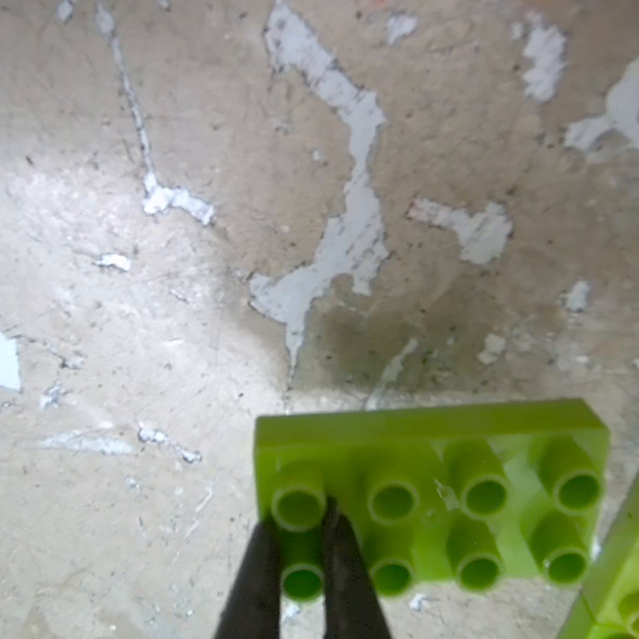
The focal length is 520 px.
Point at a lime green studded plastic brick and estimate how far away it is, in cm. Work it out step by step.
Location: (466, 490)
Edges: (428, 408), (438, 580)
Size in the image = √((438 - 428)² + (580 - 408)²) = 172 px
Physical size ≈ 3.1 cm
Distance from the camera = focal length · physical size / size in the image = 520 · 3.1 / 172 = 9.4 cm
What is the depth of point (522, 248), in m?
0.12
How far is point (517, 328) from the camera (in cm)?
12.2
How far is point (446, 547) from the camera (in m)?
0.10
